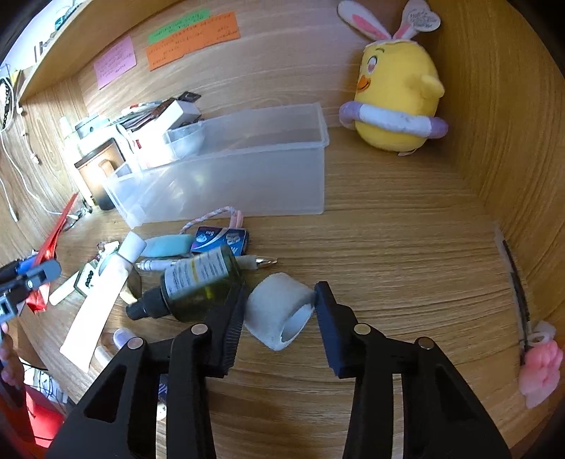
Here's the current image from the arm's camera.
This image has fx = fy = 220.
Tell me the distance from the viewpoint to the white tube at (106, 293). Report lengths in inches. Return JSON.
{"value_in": 5.4}
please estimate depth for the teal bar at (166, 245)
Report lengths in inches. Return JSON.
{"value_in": 7.5}
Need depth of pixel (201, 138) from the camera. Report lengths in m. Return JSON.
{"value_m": 0.313}
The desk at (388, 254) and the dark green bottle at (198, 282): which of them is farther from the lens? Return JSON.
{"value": "desk"}
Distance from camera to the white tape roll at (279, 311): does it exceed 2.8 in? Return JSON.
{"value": true}
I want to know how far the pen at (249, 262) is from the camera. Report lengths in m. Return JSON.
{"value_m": 0.166}
